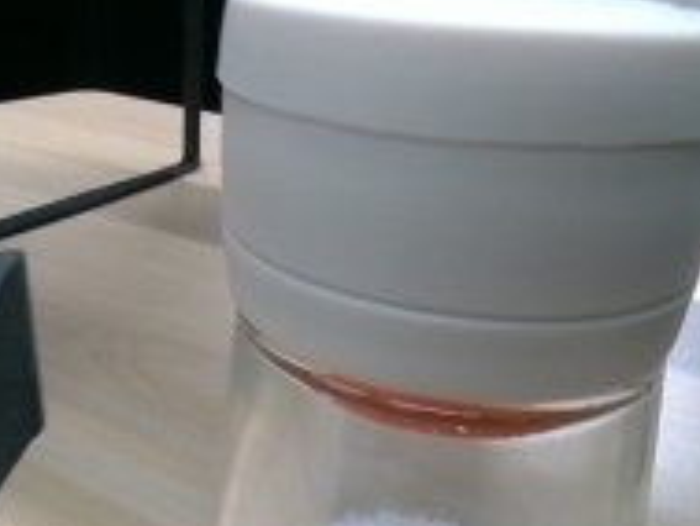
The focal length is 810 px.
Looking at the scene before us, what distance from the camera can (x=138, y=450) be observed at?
0.24 meters

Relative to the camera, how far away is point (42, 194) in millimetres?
445

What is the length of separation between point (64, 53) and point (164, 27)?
25.5 cm

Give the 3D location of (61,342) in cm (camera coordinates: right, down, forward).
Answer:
(-10.5, 2.9, 29.2)

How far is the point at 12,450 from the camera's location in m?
0.09

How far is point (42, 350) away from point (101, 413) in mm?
48

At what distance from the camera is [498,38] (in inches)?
2.40

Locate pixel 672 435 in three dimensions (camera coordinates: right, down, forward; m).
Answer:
(0.104, 0.056, 0.266)

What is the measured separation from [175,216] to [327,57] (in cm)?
37.2

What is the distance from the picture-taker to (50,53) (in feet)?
5.30

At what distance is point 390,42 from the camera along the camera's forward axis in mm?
62

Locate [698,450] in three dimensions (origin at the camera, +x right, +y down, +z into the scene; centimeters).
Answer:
(11.0, 5.9, 26.0)

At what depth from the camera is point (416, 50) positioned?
62 mm

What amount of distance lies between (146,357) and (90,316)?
0.04 meters

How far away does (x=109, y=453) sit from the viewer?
0.23 meters

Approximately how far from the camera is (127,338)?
297 mm
